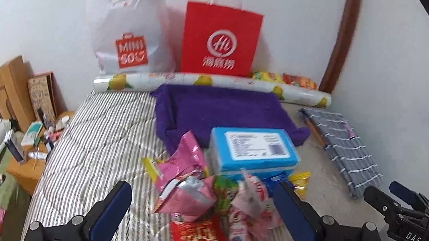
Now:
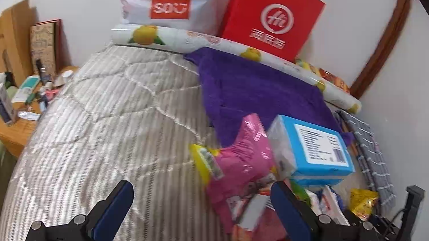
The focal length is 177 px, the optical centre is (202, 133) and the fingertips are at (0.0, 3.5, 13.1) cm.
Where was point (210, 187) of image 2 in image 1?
[155, 184]
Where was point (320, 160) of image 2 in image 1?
[248, 156]
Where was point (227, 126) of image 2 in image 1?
[175, 143]
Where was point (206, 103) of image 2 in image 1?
[157, 129]
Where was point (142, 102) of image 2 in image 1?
[118, 136]
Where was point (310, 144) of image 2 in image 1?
[239, 145]
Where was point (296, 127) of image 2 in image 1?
[226, 135]
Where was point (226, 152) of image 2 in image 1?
[168, 161]
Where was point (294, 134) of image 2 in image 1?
[223, 140]
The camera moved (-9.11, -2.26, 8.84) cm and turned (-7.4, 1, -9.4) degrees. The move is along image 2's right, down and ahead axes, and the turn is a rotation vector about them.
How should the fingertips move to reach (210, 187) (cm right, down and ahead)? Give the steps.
In image 1: (155, 184)
Lens distortion: small
With the camera's turn undone = (155, 184) rotated by (7.4, -1, 9.4) degrees = (147, 152)
Shift in x = 147 - 210 = -63 px
Pixels from centre = 147 - 202 = -55 px
Depth = (focal length * move right - pixels from centre * move ahead) / shift = (177 * (-9.11) - (-55) * 8.84) / (-63) = (-1612.47 - (-486.2)) / (-63) = -1126.27 / (-63) = 17.9 cm
Right of the camera ≈ 0.8 cm
Down from the camera ≈ 5.6 cm
From the fingertips = (right, down, depth) - fingertips = (0.8, 5.6, 17.9) - (0.0, 3.5, 13.1) = (0.8, 2.1, 4.8) cm
If I closed now, would that point be between the fingertips? no
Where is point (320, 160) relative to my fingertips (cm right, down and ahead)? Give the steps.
In image 1: (248, 156)
Lens distortion: too large to triangulate
Depth by eye ≈ 19.4 cm
Right of the camera ≈ 15.7 cm
Down from the camera ≈ 3.6 cm
From the fingertips = (right, down, depth) - fingertips = (15.7, 3.6, 19.4) - (0.0, 3.5, 13.1) = (15.7, 0.1, 6.3) cm
If I closed now, would that point be between the fingertips? no
